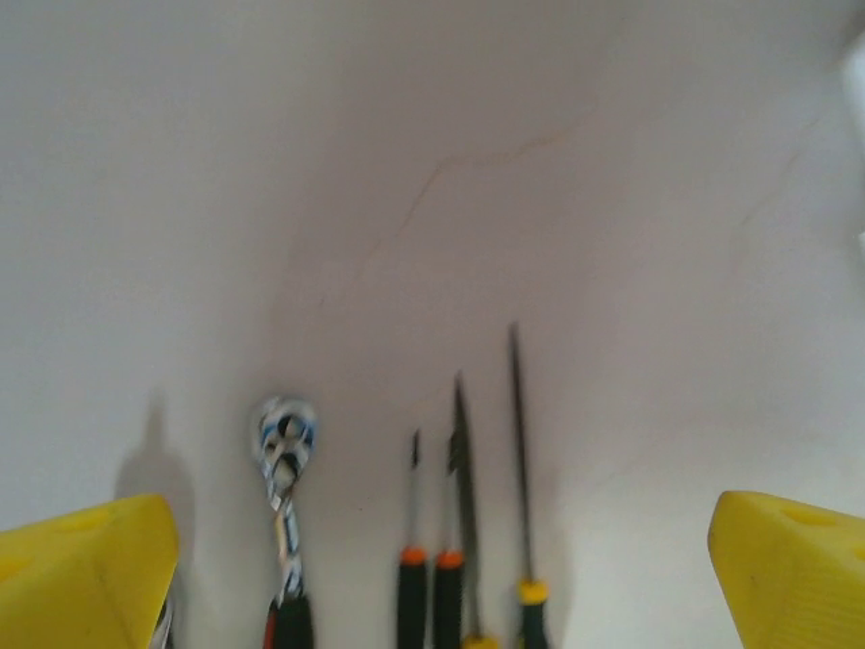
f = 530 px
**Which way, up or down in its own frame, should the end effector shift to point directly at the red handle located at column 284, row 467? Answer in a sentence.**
It's down in the gripper's frame.

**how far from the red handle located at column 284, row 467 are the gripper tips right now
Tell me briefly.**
Around 15.0 centimeters, I'd say.

